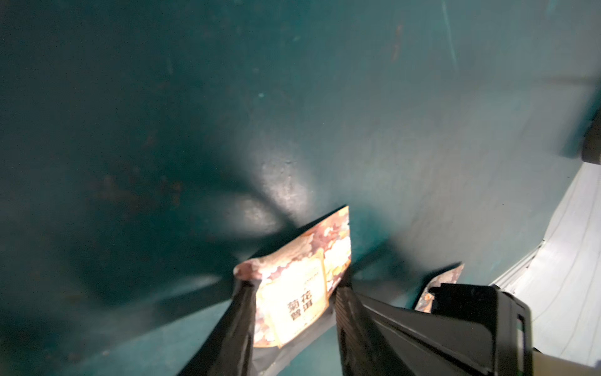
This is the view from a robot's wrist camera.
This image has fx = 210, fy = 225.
**Would you say the spot at pixel 264,12 or the spot at pixel 333,212 is farther from the camera? Tell me briefly.**
I think the spot at pixel 333,212.

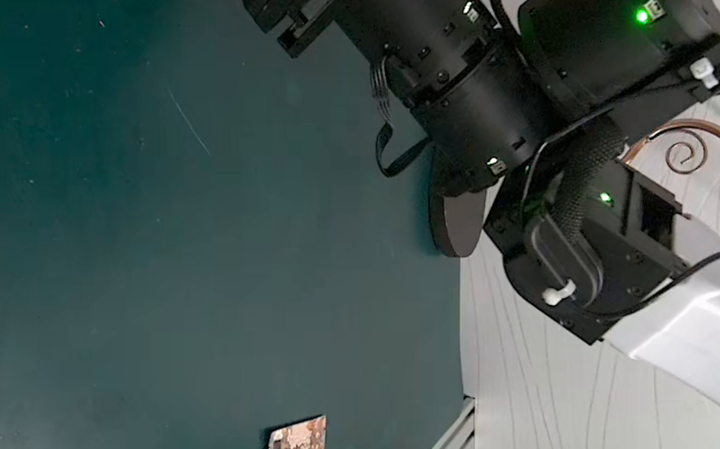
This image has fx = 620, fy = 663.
**Would you say the spot at pixel 658,435 or the spot at pixel 308,26 is farther from the camera? Tell me briefly.**
I think the spot at pixel 658,435.

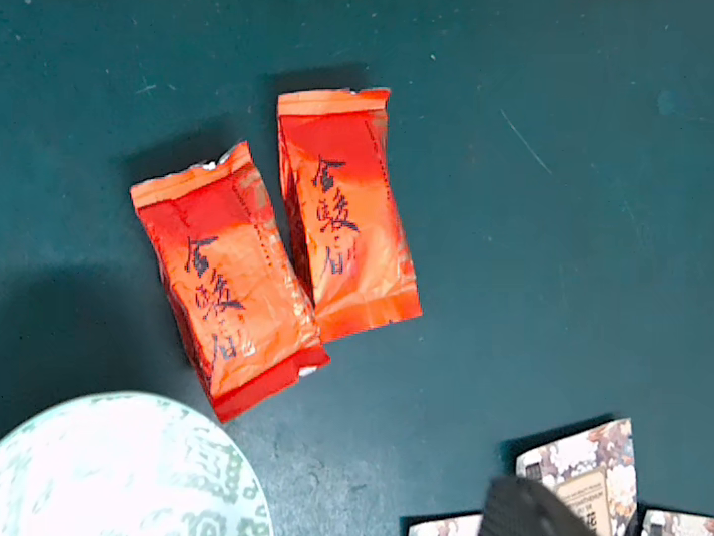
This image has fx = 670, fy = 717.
**Would you say the spot at pixel 372,446 or the spot at pixel 27,144 is farther from the camera? Tell me briefly.**
I think the spot at pixel 372,446.

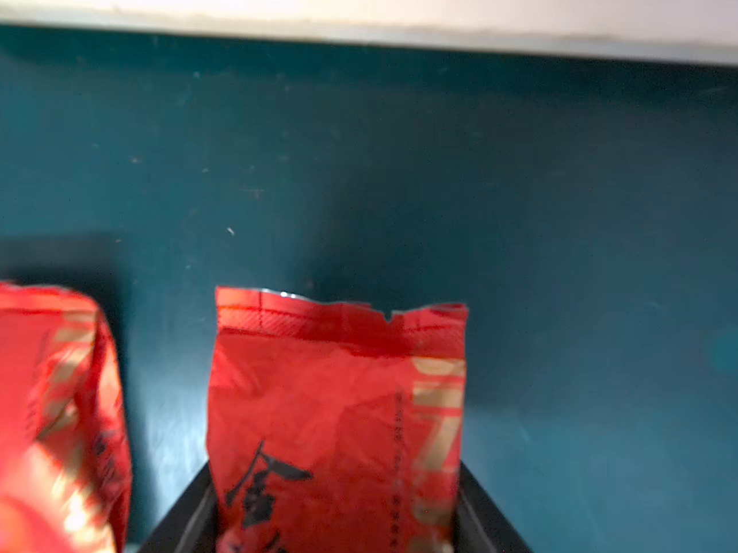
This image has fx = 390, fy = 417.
**Would you say the spot at pixel 233,43 or the spot at pixel 656,499 is farther from the camera? Tell me briefly.**
I think the spot at pixel 656,499.

